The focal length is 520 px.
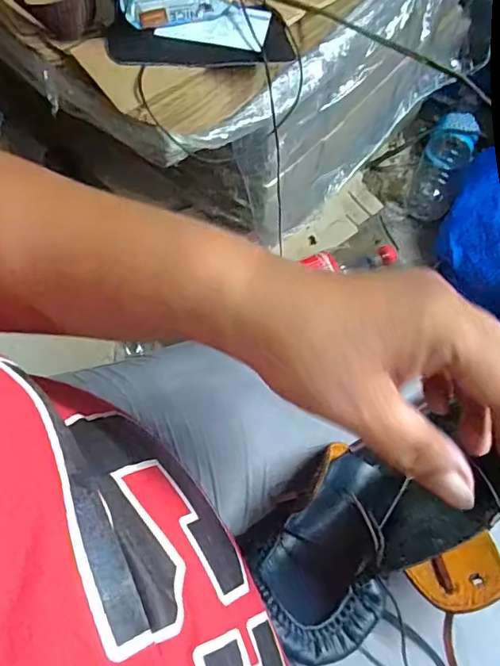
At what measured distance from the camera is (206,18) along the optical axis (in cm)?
43.4

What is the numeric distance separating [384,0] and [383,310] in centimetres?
43.8

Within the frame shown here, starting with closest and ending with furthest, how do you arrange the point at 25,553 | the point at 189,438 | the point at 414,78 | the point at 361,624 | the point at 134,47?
the point at 25,553
the point at 361,624
the point at 189,438
the point at 134,47
the point at 414,78

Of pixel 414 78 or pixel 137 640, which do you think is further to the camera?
pixel 414 78

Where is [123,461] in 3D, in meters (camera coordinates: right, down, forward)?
(-0.059, 0.060, 0.243)

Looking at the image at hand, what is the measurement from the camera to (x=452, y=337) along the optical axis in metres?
0.189

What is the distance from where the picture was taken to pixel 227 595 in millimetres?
230

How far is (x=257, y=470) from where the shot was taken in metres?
0.351

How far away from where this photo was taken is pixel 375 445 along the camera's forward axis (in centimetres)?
19.9

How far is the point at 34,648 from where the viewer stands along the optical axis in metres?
0.137

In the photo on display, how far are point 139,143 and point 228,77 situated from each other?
94mm

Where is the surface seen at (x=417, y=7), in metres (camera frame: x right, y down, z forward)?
(0.165, -0.322, 0.517)

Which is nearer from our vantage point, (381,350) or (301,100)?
(381,350)

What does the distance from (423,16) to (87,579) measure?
59.1 centimetres

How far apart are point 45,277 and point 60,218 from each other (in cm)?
2.6

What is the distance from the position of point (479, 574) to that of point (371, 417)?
0.166 metres

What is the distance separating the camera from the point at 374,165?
3.065ft

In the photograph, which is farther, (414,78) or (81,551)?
(414,78)

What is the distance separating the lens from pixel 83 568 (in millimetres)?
157

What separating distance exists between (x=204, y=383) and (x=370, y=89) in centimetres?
44.2

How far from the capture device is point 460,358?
0.624 feet

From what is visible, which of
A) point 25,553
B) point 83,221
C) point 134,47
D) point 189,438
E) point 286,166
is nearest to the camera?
point 25,553

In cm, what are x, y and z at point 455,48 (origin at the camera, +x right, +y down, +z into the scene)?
(27.5, -38.1, 70.0)
